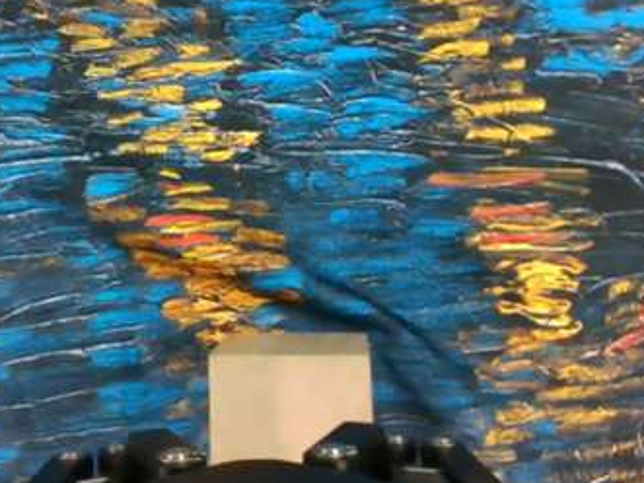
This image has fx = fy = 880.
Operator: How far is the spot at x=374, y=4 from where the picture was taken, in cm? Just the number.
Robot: 38
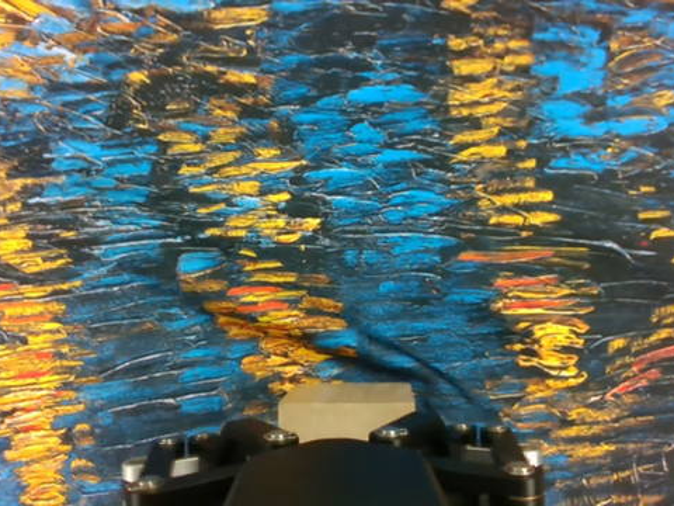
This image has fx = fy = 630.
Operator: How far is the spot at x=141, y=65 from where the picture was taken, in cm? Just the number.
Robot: 35
